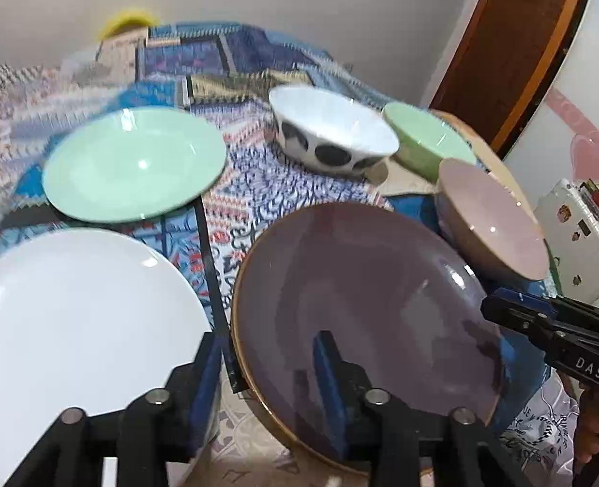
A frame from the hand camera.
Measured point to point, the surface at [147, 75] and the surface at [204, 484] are 0.67 metres apart.
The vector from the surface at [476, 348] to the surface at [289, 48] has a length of 0.72 metres.
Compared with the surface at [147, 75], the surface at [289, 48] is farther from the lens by 0.13 metres.
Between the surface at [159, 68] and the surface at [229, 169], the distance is 0.46 metres.
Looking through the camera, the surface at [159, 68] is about 0.51 metres away.
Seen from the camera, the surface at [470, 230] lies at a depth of 0.21 metres.
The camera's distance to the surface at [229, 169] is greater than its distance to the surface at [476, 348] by 0.09 metres.
